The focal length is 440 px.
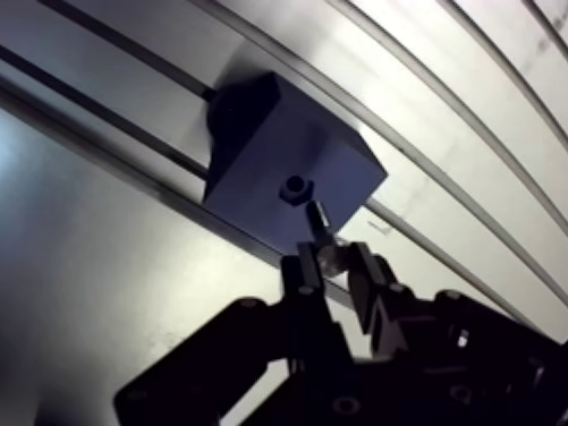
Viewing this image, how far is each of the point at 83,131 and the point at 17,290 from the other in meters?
0.163

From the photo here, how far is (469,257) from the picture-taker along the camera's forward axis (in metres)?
0.358

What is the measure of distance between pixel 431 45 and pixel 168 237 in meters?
0.231

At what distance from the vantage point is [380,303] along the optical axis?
13.5 cm

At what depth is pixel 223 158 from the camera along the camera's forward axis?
0.798ft

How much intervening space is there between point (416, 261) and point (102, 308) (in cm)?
26.9

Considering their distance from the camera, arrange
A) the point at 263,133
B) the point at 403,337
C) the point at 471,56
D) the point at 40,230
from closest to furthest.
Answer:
the point at 403,337 < the point at 263,133 < the point at 471,56 < the point at 40,230

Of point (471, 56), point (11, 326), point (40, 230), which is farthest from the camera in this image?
point (11, 326)

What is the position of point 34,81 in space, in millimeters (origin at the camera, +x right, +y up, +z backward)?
(-171, 93, -255)

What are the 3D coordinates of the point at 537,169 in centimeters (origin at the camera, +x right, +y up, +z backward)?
(21.5, 3.7, -32.1)

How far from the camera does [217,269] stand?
330mm

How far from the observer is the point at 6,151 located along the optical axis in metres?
0.265

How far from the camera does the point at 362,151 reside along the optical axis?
0.236 m

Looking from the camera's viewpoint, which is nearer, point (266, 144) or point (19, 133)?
point (266, 144)

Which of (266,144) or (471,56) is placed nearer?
(266,144)

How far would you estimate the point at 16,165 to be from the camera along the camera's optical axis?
0.889 ft

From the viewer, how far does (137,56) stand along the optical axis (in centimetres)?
25.9

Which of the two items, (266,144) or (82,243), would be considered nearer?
(266,144)

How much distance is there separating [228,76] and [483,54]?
0.180 meters

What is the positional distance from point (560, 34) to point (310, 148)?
231mm

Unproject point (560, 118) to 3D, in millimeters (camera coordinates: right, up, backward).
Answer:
(228, 77, -299)

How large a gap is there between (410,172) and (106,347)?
1.001ft

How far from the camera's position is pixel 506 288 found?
0.382m
